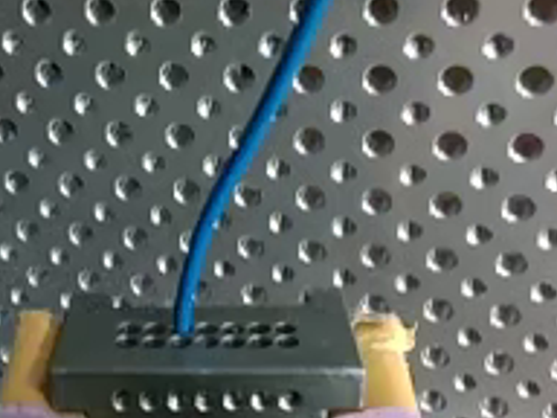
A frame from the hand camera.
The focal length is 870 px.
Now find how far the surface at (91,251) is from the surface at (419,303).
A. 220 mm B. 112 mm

B

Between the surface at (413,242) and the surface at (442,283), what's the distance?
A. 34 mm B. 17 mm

B

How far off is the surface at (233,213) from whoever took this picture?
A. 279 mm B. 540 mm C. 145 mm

A

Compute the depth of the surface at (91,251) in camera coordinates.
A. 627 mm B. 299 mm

B

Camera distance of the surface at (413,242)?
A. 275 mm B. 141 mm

A

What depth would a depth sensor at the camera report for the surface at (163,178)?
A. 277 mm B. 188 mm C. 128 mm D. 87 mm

A

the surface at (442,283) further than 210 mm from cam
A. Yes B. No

A

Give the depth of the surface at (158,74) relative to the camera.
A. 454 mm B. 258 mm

B

